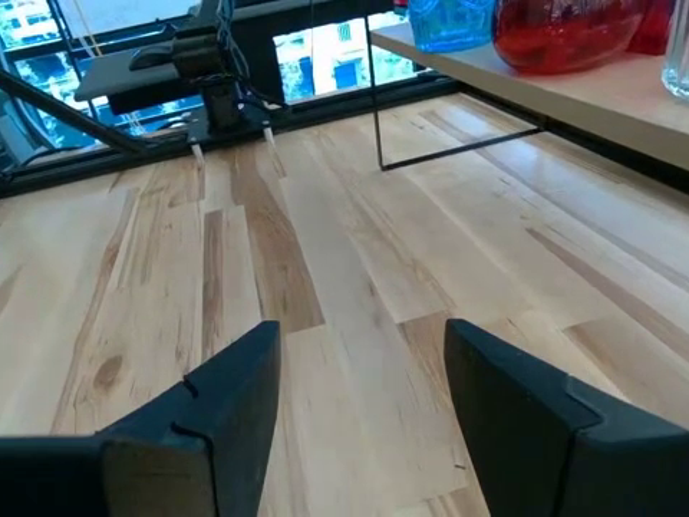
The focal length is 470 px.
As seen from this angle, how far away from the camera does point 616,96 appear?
194 mm

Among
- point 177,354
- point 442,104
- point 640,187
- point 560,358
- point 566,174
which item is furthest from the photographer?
point 442,104

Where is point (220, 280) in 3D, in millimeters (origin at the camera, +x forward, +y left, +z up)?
(392, 106, -19)

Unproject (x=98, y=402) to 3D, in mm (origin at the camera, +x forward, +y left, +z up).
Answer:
(291, 158, -93)

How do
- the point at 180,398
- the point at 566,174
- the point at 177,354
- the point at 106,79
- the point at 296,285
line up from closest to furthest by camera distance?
the point at 180,398
the point at 177,354
the point at 296,285
the point at 566,174
the point at 106,79

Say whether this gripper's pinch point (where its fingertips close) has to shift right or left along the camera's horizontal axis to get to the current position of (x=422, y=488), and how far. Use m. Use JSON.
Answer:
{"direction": "right", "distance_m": 0.031}

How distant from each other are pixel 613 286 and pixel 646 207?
119mm

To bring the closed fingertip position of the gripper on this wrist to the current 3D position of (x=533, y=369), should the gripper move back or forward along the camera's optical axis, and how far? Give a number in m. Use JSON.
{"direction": "back", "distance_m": 0.030}

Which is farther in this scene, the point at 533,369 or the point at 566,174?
the point at 566,174

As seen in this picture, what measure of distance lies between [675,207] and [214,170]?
19.80 inches

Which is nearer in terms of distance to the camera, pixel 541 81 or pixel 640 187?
pixel 541 81

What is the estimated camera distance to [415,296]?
0.338 m

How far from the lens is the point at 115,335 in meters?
0.347

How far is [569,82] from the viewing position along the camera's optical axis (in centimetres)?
22.0

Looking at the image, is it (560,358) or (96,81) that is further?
(96,81)

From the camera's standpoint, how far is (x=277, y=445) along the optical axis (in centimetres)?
24.9

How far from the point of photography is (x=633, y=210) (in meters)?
0.392

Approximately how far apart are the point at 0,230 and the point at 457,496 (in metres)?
0.601

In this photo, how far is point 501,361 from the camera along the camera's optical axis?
8.3cm

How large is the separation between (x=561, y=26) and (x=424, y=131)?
0.411 meters

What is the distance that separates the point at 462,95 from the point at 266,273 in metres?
0.488

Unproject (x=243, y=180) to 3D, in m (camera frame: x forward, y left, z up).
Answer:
(0.571, 0.125, 0.097)

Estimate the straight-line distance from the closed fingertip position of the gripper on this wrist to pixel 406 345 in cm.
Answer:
19.6

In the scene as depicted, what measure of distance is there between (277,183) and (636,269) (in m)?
0.367

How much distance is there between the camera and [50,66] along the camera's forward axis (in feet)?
9.510

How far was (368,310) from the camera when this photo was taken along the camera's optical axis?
1.087 feet

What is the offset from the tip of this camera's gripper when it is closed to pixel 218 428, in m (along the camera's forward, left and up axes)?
(-0.050, 0.022, -0.003)
